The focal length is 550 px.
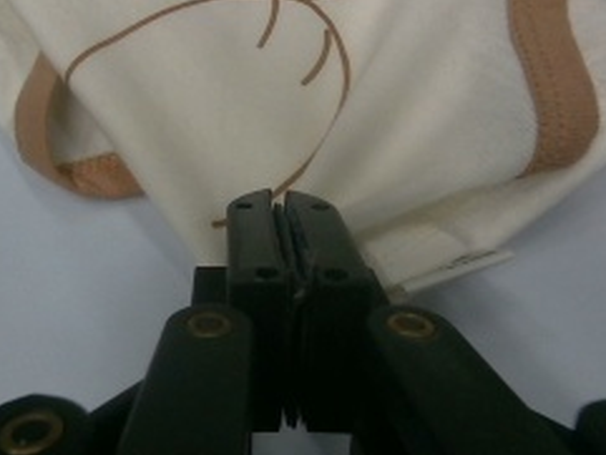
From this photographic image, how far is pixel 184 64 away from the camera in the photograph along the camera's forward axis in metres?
0.123

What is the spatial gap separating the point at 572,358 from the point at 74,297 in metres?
0.098

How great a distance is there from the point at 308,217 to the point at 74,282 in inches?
2.11

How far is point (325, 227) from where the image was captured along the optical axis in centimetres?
8.9

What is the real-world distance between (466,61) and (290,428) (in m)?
0.082

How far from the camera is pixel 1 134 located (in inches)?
4.67

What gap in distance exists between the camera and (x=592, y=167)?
0.379 ft

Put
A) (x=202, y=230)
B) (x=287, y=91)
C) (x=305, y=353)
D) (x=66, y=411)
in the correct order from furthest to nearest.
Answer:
(x=287, y=91), (x=202, y=230), (x=305, y=353), (x=66, y=411)

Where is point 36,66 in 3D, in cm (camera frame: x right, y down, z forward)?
(-6.3, -3.8, 12.1)

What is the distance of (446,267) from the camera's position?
9.9cm

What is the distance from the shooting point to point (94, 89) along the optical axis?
0.115 meters

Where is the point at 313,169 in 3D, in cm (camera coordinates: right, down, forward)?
(0.1, -1.0, 9.8)

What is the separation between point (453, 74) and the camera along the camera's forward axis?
119 millimetres

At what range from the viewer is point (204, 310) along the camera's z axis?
0.074 m

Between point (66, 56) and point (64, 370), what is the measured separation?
0.069 meters

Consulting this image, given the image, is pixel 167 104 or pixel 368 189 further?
pixel 167 104

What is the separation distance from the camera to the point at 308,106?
0.124 meters

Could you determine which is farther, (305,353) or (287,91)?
(287,91)

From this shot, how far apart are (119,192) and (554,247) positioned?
91 mm

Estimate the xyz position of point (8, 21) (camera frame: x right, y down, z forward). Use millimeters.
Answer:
(-73, -52, 126)

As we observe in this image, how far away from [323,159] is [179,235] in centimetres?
3.3

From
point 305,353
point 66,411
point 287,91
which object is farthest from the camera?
point 287,91
